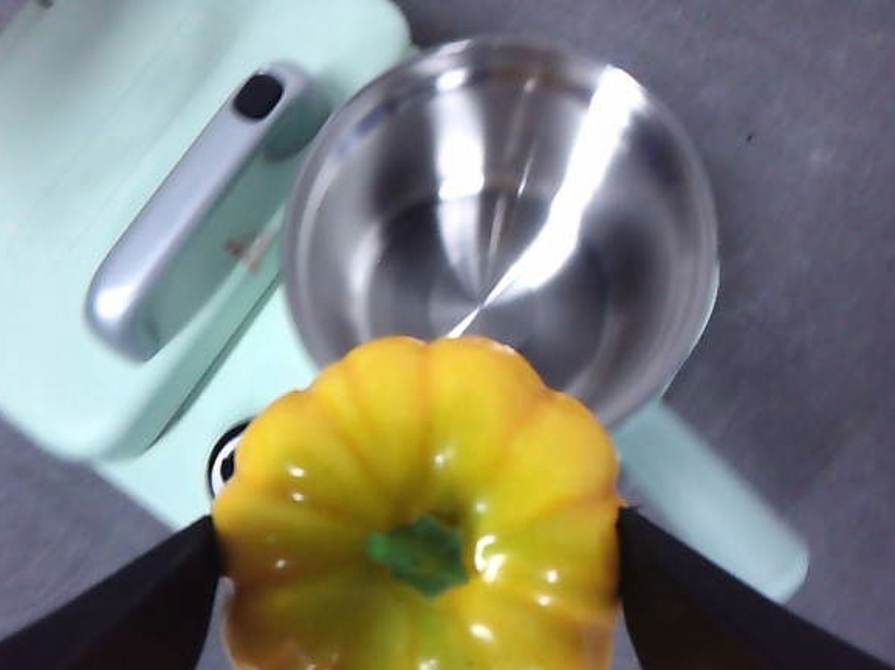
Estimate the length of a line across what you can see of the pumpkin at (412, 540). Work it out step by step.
Real size ≈ 6.2 cm
Edge pixels: (220, 540), (615, 540)
Size in pixels = 615 - 220 = 395 px
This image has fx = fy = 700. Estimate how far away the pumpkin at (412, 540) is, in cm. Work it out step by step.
Depth = focal length * real size / size in pixels = 700 * 6.2 / 395 = 11.0 cm
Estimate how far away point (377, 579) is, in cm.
10.6
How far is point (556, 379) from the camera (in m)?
0.312
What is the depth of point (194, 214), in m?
0.279
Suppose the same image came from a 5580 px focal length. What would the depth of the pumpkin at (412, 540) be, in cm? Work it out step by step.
Depth = focal length * real size / size in pixels = 5580 * 6.2 / 395 = 87.6 cm
